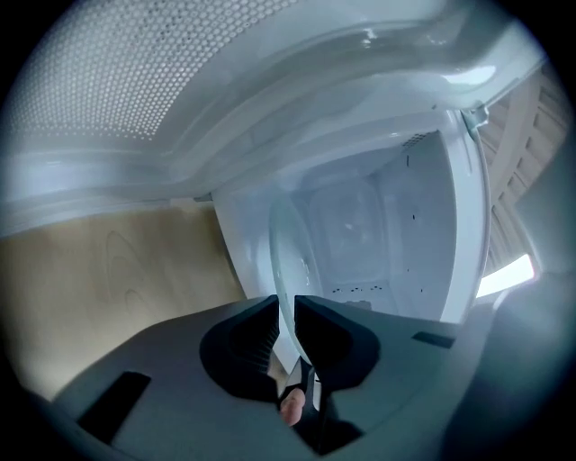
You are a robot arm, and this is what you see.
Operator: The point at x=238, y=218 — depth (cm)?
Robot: Roughly 13.3 cm.
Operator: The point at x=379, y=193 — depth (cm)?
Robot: Roughly 27.0 cm.
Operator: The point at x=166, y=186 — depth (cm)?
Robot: Roughly 7.3 cm.
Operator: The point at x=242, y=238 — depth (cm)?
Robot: Roughly 13.6 cm.
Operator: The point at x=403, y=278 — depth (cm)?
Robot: Roughly 22.9 cm.
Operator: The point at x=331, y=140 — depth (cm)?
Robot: Roughly 7.3 cm.
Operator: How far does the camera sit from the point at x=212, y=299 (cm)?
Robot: Roughly 13.2 cm.
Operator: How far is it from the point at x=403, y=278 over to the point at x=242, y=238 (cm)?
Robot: Roughly 31.9 cm.
